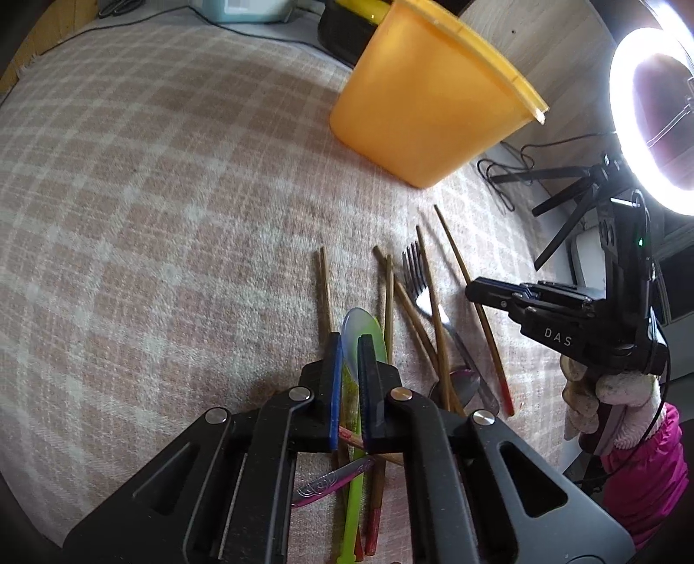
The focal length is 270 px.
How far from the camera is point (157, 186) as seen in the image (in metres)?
0.144

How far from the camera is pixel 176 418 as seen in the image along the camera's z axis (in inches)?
4.43

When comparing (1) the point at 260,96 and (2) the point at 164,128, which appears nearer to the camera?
(2) the point at 164,128

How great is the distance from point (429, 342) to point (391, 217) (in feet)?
0.364

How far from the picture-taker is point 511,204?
0.369m

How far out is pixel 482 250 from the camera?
281 millimetres

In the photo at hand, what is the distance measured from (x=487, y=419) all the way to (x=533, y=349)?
0.310 m

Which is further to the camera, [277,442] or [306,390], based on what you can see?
[306,390]

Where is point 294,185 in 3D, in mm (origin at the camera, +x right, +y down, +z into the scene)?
(-41, -70, 193)

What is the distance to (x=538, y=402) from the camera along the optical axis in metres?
0.265

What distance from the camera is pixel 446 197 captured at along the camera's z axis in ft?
0.917

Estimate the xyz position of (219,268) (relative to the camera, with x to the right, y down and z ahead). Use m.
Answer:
(-0.079, -0.005, 0.152)

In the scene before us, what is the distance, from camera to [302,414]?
0.236 ft

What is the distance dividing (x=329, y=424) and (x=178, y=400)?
0.107 m

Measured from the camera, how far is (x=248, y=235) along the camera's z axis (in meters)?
0.167

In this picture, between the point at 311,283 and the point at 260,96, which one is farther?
the point at 260,96

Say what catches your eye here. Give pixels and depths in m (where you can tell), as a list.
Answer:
- metal spoon [464,384]: 0.188 m
- clear plastic spoon [352,323]
- green plastic utensil [354,477]: 0.123 m
- ring light [618,130]

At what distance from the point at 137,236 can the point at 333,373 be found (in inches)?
5.83
